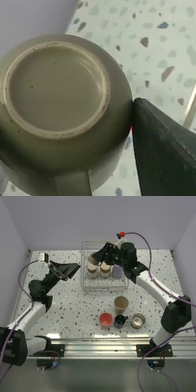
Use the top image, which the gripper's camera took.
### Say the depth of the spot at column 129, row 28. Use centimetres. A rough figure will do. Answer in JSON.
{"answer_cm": 61}

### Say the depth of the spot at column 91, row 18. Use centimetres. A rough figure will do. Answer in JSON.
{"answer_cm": 69}

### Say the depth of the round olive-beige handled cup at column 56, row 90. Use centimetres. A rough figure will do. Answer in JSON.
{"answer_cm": 13}

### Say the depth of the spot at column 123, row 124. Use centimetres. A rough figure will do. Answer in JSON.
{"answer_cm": 14}

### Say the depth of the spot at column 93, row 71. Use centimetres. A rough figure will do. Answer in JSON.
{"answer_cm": 14}

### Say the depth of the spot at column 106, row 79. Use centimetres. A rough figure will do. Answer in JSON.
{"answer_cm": 13}

